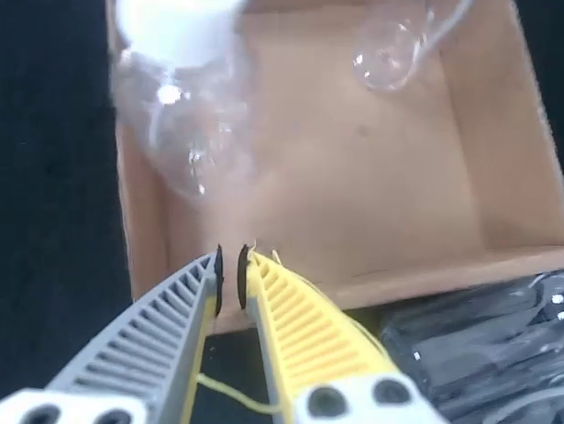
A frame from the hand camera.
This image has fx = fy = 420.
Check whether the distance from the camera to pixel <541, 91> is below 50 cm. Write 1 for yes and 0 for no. 1
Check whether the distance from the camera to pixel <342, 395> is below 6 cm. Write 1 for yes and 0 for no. 0
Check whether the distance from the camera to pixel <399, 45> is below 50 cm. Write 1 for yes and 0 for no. 1
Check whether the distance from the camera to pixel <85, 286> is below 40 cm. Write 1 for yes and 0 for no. 1
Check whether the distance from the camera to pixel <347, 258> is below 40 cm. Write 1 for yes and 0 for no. 1
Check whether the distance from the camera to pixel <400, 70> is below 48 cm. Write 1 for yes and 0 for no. 1
